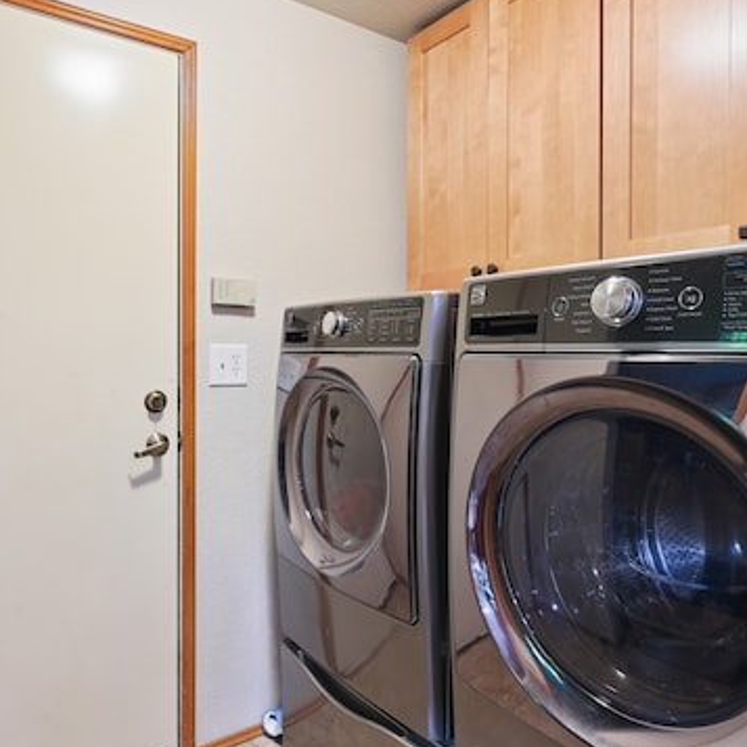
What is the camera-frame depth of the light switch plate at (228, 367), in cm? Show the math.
Opposite edges: (228, 342), (228, 386)
Real size across the line of sight ~ 13.3 cm
Apparent size = 386 - 342 = 44 px
Focal length ~ 620 px
Distance = focal length * real size / apparent size = 620 * 13.3 / 44 = 187.4 cm
